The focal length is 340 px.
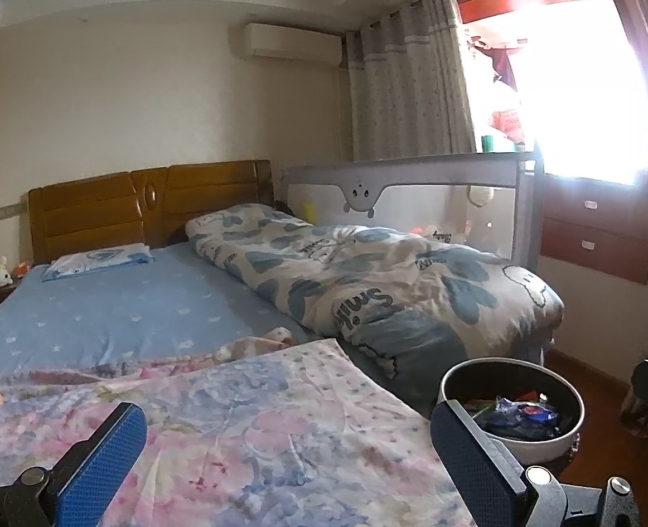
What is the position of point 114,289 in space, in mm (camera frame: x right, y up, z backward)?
(-858, -90, -1229)

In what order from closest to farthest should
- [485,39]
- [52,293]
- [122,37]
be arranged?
[52,293] → [122,37] → [485,39]

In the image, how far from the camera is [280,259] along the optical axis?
1170 millimetres

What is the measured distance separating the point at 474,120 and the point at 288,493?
203.3 cm

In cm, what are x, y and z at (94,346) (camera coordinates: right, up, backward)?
(-58.9, -20.0, -72.6)

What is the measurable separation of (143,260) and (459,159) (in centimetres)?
164.1

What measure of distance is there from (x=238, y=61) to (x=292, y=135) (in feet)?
2.497

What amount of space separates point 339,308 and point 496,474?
1.996 feet

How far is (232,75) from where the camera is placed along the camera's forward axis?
2.329 m

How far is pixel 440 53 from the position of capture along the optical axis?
5.820ft

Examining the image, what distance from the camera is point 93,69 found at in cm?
180.3

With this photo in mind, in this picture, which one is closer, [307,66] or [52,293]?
[52,293]

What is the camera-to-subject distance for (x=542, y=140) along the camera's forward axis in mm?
1920

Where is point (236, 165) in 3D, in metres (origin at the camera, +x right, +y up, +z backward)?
(-0.624, 0.730, -2.411)

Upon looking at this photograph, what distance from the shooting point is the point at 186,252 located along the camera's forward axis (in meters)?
1.930

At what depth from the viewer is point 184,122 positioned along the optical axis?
2213 mm

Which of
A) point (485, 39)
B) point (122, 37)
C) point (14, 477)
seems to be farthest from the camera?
point (485, 39)

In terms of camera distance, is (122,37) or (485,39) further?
(485,39)

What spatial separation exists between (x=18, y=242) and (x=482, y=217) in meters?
2.697

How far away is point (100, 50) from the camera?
179.8 centimetres

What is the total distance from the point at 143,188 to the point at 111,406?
208.0cm

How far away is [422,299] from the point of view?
0.652m
